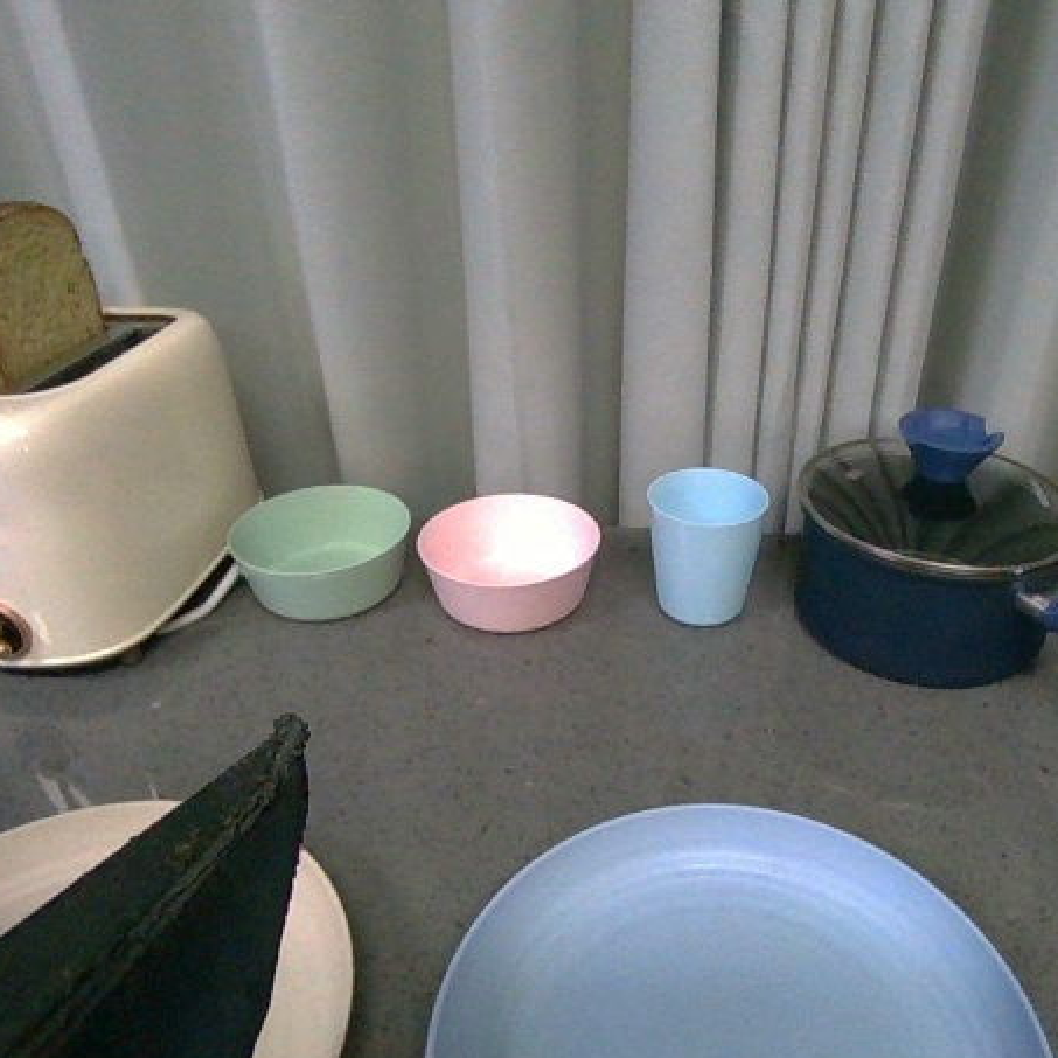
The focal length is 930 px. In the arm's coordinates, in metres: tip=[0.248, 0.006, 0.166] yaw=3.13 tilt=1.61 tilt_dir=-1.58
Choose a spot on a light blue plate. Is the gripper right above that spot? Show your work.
Light blue plate: pixel (739, 965)
Where the gripper would land: below the image
Offset right in the image ≈ 0.036 m
Offset up in the image ≈ 0.177 m
Image right, in the arm's axes = (cos(yaw), sin(yaw)) = (cos(3.13), sin(3.13)) = (-1.000, 0.012)
Image up, in the arm's axes = (-sin(yaw), cos(yaw)) = (-0.012, -1.000)
Move = offset right × image right + offset up × image up = 0.036 × (-1.000, 0.012) + 0.177 × (-0.012, -1.000) = (-0.038, -0.177) m
Goal = tip + move = (0.248, 0.006) + (-0.038, -0.177) = (0.210, -0.171) m
Length of the move = √((-0.038)² + (-0.177)²) = 0.181 m
Lined up (within 0.02 m)? 0.181 ≥ 0.02, so no
